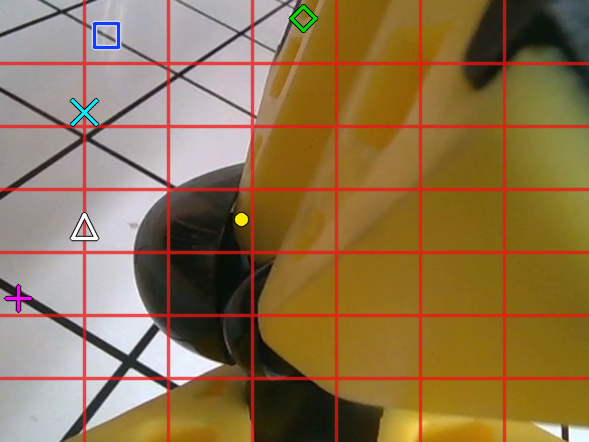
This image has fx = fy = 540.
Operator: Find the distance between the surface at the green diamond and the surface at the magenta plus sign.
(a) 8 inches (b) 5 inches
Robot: a
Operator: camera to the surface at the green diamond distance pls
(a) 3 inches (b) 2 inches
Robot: a
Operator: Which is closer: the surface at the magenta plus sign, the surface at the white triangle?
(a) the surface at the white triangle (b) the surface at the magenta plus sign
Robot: b
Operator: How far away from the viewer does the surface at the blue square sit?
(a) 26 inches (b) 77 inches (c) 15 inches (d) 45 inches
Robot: c
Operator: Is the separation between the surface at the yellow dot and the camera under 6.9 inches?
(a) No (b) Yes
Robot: b
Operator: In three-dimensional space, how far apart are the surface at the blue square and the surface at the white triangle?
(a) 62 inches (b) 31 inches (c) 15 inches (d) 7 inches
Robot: d
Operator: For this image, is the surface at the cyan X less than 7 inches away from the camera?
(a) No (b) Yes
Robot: a
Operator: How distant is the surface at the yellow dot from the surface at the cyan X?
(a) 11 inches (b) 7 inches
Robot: a
